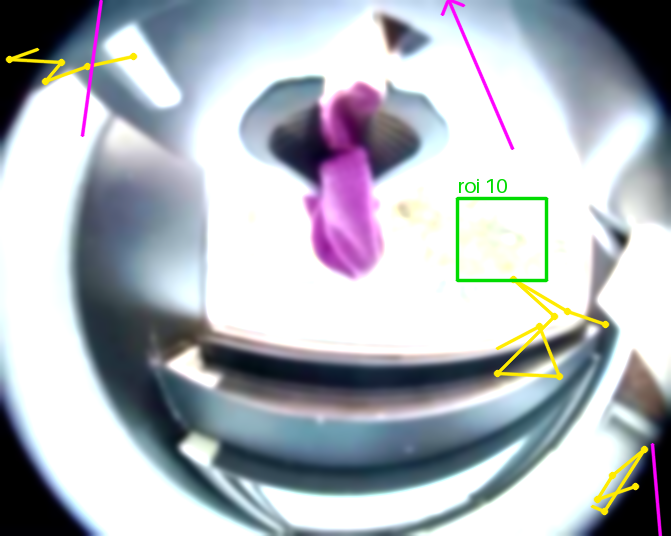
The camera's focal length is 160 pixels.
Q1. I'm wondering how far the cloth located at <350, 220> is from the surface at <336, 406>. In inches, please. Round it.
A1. Approximately 6 inches.

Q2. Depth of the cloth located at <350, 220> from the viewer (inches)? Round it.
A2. Approximately 3 inches.

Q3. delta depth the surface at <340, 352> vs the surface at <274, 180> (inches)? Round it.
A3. Approximately 3 inches.

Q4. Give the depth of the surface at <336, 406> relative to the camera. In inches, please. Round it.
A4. Approximately 4 inches.

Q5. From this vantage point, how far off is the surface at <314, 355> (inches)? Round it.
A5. Approximately 5 inches.

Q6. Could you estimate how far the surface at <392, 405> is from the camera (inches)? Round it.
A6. Approximately 4 inches.

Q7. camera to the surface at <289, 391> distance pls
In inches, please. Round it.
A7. Approximately 5 inches.

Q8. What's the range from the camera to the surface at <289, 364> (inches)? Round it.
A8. Approximately 5 inches.

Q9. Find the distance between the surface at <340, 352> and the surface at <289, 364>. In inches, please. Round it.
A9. Approximately 2 inches.

